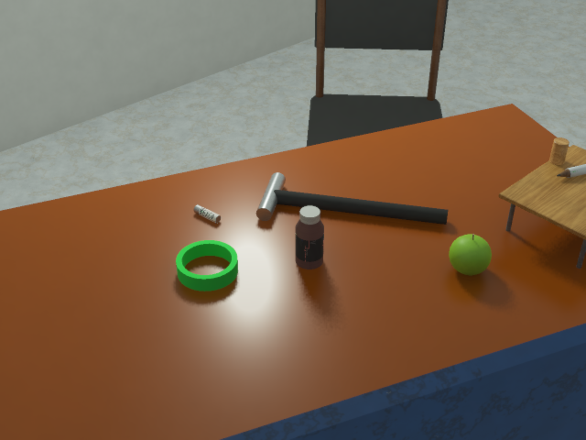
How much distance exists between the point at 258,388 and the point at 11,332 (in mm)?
365

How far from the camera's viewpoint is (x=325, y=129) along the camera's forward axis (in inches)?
99.63

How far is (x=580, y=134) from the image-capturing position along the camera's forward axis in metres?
3.420

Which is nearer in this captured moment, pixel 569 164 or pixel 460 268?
pixel 460 268

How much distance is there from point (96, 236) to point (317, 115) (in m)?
1.431

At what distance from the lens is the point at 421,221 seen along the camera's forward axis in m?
1.313

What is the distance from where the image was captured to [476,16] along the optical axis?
4498 millimetres

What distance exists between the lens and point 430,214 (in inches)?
51.20

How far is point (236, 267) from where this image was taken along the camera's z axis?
1199 mm

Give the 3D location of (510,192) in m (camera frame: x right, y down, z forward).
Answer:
(0.345, -0.043, 1.254)

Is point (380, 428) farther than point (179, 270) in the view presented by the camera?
No

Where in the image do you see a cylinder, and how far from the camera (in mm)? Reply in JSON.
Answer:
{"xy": [558, 151], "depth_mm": 1305}

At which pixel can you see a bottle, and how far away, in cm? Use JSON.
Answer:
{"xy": [309, 238], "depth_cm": 118.5}

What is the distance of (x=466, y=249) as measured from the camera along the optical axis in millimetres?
1175

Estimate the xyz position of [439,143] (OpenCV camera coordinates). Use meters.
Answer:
(0.282, -0.148, 1.526)

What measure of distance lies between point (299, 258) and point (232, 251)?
0.105 metres

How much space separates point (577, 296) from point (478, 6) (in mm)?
3757

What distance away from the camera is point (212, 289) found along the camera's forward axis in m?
1.179

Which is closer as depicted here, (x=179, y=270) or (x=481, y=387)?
(x=481, y=387)
